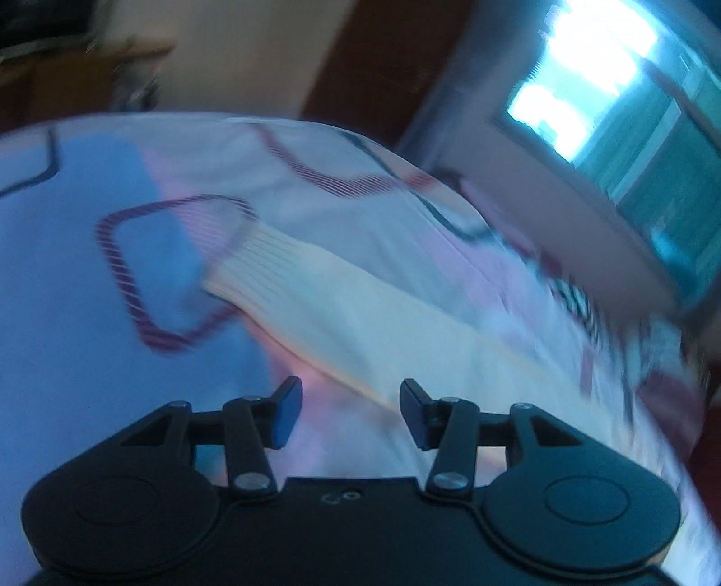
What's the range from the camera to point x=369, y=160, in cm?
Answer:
The depth is 41.9 cm.
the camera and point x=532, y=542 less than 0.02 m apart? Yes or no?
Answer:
no
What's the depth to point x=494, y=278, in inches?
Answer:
That's 15.1 in.
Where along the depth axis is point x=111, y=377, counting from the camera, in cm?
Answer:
Estimated at 11.7 cm.
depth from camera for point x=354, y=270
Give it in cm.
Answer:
The camera is 25.3 cm from point x=354, y=270.
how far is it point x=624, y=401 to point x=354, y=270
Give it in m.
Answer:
0.459 m
